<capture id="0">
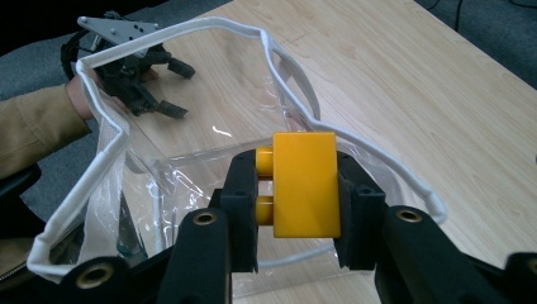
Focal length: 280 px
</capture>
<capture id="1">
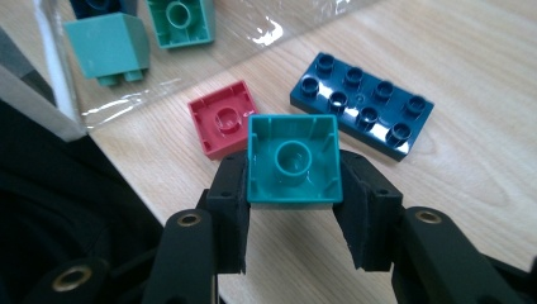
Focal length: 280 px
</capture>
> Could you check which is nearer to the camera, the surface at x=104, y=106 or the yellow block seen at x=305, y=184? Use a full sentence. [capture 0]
When the surface at x=104, y=106 and the yellow block seen at x=305, y=184 are compared by distance to the camera, the closer is the yellow block seen at x=305, y=184.
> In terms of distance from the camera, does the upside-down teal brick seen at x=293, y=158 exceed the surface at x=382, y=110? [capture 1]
no
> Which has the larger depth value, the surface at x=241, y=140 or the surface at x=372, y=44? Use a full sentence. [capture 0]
Between the surface at x=241, y=140 and the surface at x=372, y=44, the object deeper in the scene is the surface at x=372, y=44.
